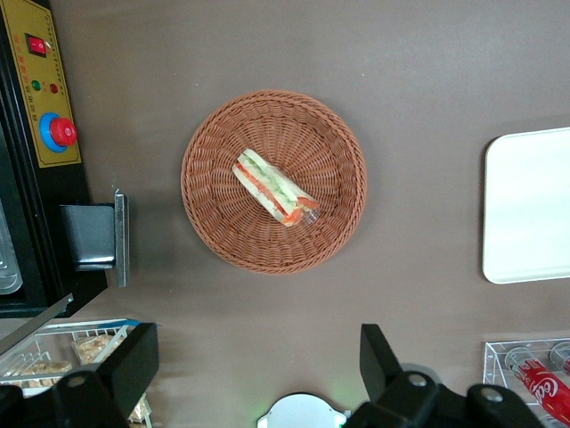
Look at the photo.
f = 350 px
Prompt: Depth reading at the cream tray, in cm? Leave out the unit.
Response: 58.9

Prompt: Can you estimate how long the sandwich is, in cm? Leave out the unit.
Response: 16.3

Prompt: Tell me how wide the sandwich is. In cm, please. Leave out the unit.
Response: 5.3

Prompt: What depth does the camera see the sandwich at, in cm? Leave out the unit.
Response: 50.1

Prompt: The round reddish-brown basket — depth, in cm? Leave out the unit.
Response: 59.0

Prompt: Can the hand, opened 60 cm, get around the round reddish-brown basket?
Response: Yes.

